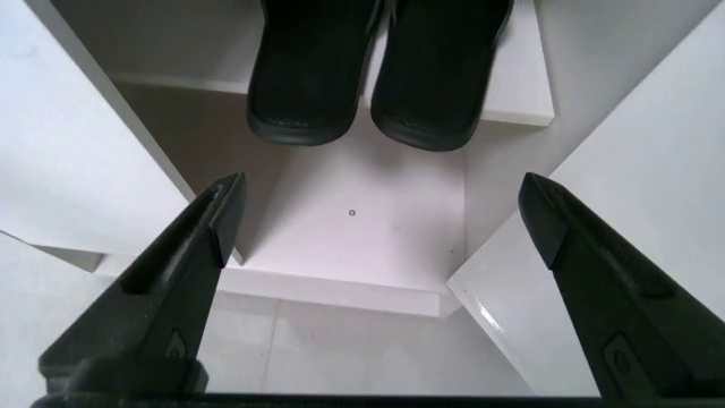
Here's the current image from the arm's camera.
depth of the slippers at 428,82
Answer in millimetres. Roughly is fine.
233
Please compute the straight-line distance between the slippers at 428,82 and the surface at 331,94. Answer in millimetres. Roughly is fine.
62
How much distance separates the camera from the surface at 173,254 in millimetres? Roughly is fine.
87
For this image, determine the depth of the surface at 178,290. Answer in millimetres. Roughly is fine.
79
